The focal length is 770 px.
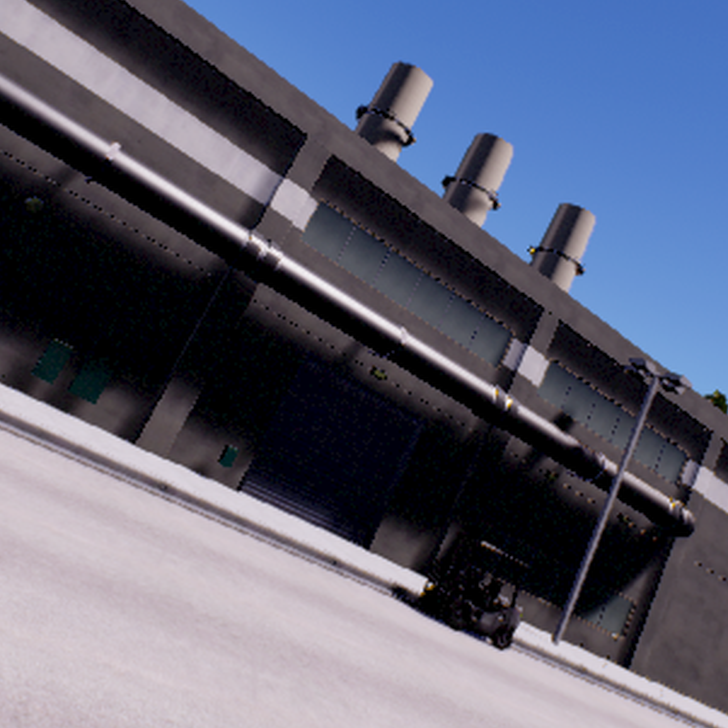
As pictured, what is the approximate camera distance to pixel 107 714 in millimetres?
6871

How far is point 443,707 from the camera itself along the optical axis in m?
13.0

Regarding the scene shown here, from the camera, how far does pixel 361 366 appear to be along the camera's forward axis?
974 inches

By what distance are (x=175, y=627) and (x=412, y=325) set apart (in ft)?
54.8

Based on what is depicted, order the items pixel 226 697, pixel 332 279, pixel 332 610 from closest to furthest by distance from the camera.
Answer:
pixel 226 697 → pixel 332 610 → pixel 332 279

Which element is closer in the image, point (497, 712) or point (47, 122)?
point (497, 712)

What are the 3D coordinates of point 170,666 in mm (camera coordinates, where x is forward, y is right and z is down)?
(8596, -1977, 2967)

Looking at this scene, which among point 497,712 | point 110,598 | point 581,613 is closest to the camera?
point 110,598

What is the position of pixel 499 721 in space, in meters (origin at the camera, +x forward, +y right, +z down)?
(14.04, 2.21, 5.66)

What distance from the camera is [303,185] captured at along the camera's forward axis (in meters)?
22.4

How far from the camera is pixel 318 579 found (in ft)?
59.3

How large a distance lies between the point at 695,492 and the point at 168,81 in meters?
26.6

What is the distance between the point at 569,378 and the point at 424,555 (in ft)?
27.6

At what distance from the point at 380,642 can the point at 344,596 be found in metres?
2.70

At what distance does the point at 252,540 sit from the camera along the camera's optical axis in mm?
18490

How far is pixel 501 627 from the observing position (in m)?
22.0

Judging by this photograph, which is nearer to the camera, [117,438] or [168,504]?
[168,504]

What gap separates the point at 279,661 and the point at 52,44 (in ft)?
51.7

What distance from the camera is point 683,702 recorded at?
3182 cm

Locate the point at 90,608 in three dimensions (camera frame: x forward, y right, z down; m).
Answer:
(8.95, -2.94, 2.52)

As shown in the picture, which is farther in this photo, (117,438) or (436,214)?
(436,214)

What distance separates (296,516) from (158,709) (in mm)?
17326

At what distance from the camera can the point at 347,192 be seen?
23.5 meters
